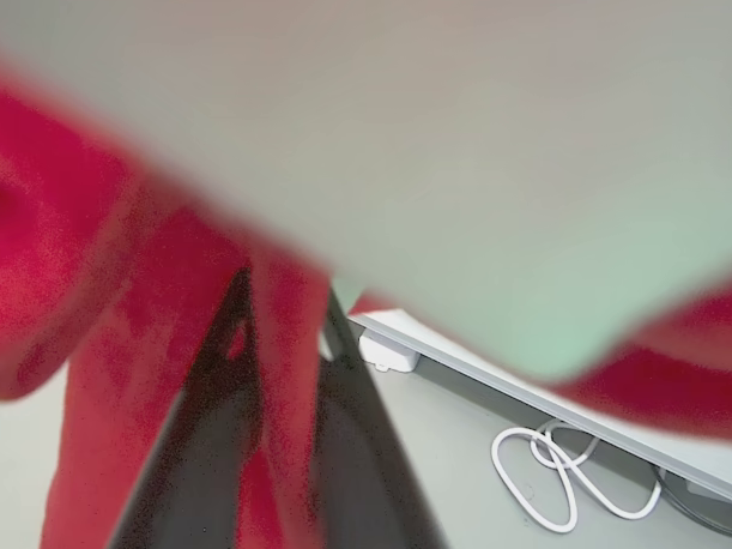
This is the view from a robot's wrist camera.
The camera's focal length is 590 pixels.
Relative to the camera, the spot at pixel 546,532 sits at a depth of 739 millimetres.
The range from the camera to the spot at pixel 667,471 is 747 millimetres.
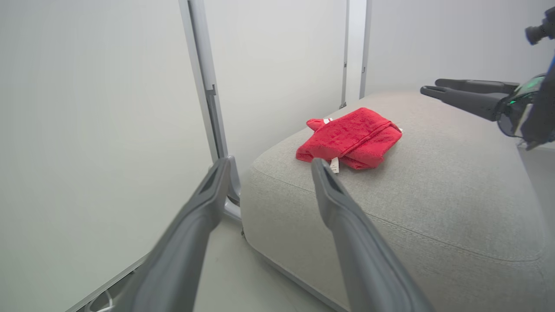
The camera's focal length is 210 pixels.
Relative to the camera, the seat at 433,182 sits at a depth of 354 millimetres.
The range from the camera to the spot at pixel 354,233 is 67 millimetres.
